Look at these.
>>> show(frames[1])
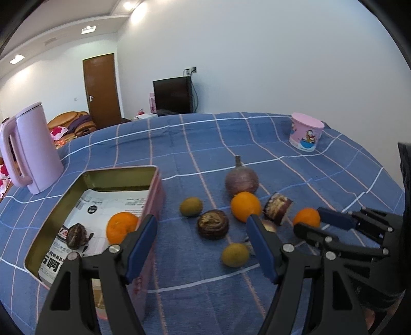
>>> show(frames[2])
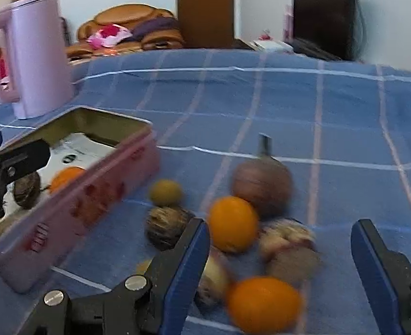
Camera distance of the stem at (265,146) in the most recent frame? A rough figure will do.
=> 23 cm
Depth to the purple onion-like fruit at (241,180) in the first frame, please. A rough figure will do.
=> 20 cm
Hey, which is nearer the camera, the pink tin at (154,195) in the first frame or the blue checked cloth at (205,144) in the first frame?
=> the pink tin
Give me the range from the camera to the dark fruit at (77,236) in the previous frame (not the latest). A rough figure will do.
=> 13 cm
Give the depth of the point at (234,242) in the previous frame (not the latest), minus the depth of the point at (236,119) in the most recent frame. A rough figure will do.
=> -22 cm
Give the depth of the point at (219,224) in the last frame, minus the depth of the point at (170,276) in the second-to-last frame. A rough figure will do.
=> 6 cm
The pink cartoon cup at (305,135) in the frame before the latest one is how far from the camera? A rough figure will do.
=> 34 cm
